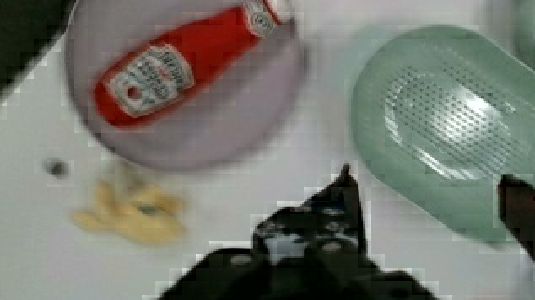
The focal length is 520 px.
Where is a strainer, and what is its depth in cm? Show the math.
Location: (461, 118)
Endpoints: (419, 205), (519, 62)
Apparent span = √((519 − 419)² + (205 − 62)²) = 174 px
True span ≈ 17.7 cm
Distance = focal length × true span / apparent span = 520 × 17.7 / 174 = 52.9 cm
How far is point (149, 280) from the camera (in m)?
0.581
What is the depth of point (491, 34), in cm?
58.8
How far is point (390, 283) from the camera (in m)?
0.088
